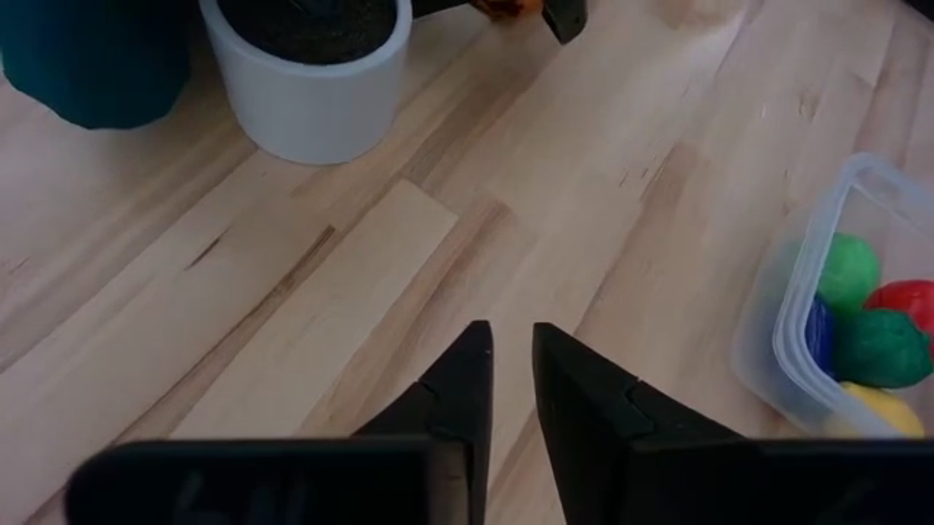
[request] Which way and how far, horizontally and vertically, to line the fingers up with the white pot at pixel column 315, row 110 (mm)? Answer in a sentence.
[reply] In the wrist camera view, aligning the jaws with the white pot at pixel column 315, row 110 takes a move of 84 millimeters to the left and 50 millimeters up.
[request] Compute the lateral displacement of the light green ball at pixel column 848, row 283 from the center of the fingertips. I need it in mm. Answer in a sentence.
[reply] Seen from the wrist camera, the light green ball at pixel column 848, row 283 is offset from the fingertips by 219 millimeters to the right.
